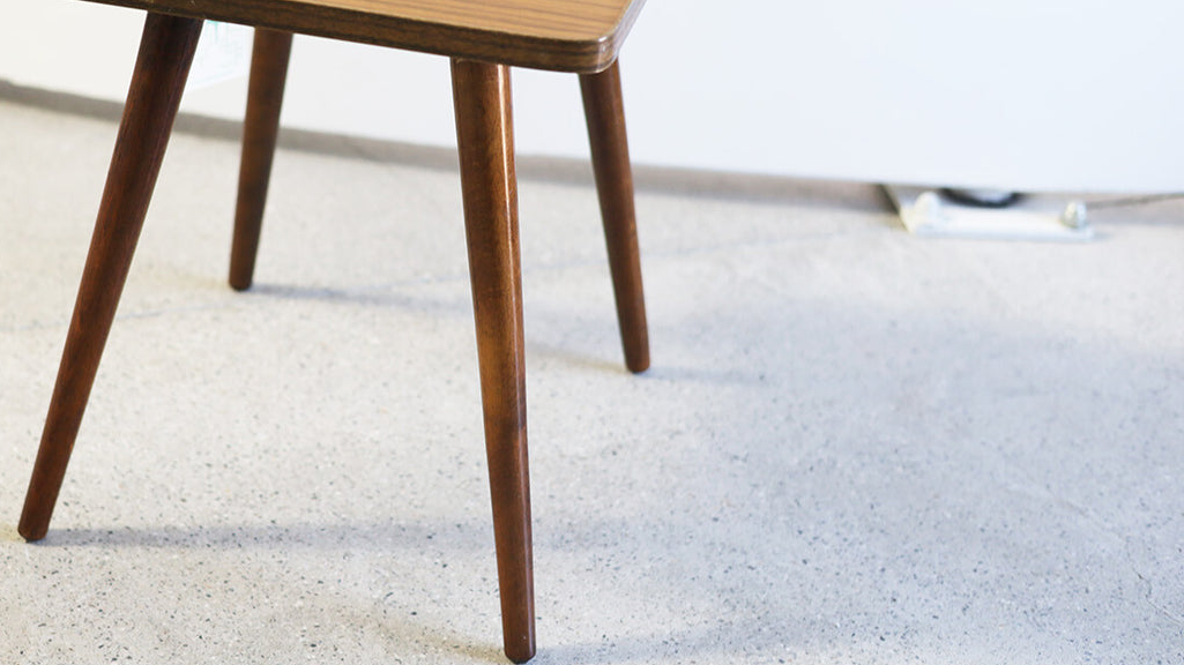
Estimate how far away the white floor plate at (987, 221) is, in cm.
178.6
